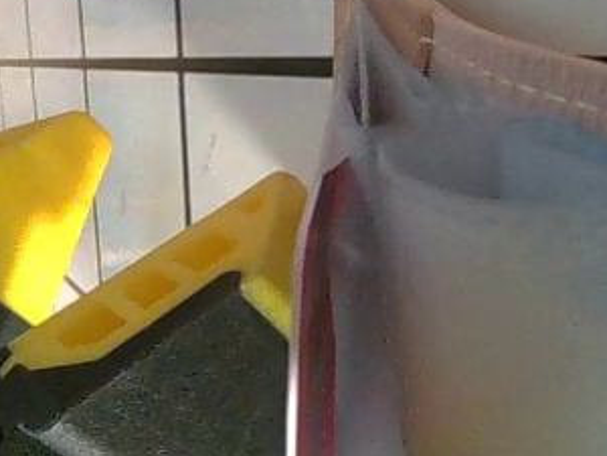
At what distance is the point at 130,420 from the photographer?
0.366 feet

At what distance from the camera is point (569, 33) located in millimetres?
100

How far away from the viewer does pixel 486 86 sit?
4.19 inches

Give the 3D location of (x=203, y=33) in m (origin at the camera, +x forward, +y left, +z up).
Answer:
(0.199, 0.025, 0.048)

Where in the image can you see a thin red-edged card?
(308, 412)

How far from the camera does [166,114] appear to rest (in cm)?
22.9

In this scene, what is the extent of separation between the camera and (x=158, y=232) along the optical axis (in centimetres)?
24.8

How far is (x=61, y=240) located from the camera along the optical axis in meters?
0.23

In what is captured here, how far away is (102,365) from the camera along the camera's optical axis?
0.367ft

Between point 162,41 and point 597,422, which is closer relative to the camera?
point 597,422

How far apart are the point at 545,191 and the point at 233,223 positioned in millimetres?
59

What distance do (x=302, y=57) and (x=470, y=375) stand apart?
87 millimetres

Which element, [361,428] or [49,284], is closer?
[361,428]

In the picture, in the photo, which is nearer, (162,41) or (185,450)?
(185,450)

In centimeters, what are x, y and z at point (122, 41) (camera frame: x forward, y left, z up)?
(25.7, 5.9, 6.0)

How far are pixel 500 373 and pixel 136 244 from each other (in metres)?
0.20

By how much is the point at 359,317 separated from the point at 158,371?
30 mm

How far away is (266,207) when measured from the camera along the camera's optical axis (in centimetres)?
14.0
